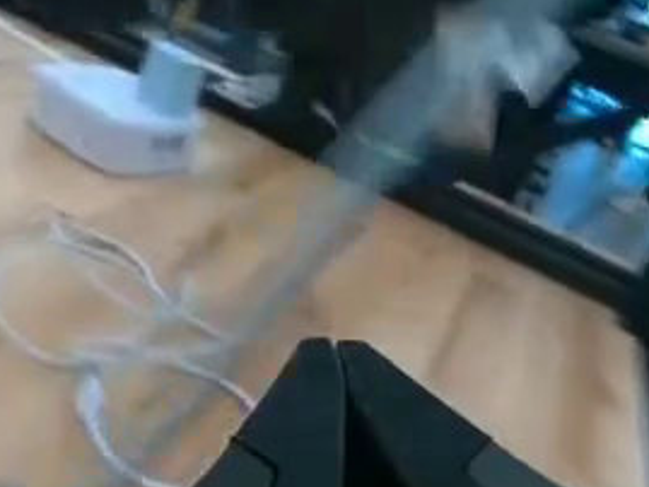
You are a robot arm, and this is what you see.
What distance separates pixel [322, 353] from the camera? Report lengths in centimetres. 9.9 cm.
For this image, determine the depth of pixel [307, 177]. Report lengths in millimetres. 693 mm.
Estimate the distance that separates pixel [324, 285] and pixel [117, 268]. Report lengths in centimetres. 14.4 cm.
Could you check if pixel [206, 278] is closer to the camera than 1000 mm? Yes.
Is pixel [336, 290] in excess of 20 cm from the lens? Yes.
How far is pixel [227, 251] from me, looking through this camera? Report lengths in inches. 19.7 in.
